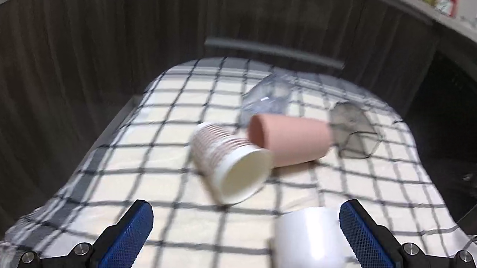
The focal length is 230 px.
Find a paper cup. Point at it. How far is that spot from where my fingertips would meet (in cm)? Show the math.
Where the fingertips would meet: at (245, 196), depth ≈ 13.1 cm
Paper cup: at (235, 167), depth ≈ 22.4 cm
Ahead = object depth − fingertip depth = 22.4 − 13.1 = 9.3 cm
Right of the fingertips ≈ -1.1 cm
Down from the fingertips ≈ -0.5 cm
Straight-line distance = √(ahead² + right² + down²) = √(9.3² + (-1.1)² + (-0.5)²) = 9.4 cm
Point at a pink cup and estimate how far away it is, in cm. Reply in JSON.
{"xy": [294, 140], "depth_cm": 27.7}
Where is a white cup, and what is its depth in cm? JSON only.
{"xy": [308, 248], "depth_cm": 16.4}
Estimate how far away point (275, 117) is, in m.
0.280
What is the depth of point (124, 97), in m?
0.984
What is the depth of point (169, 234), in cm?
21.5
